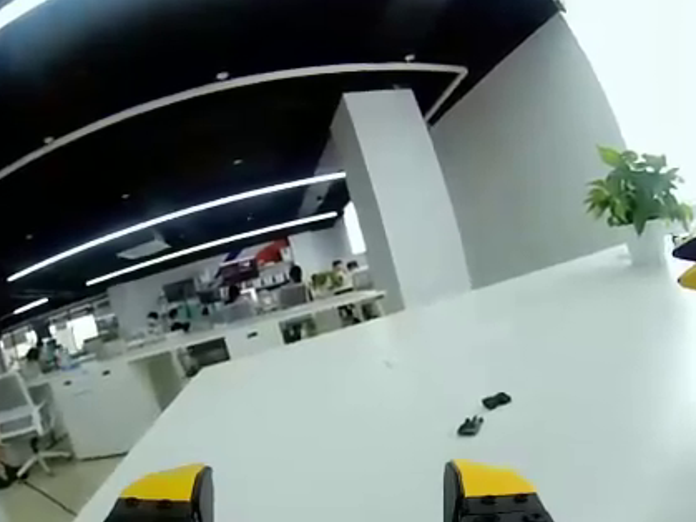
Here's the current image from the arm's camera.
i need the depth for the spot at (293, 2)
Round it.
Looks like 196 cm.
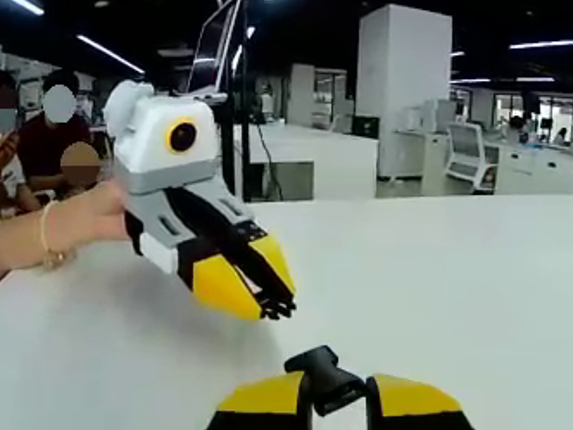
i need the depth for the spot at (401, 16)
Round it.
Looks like 425 cm.
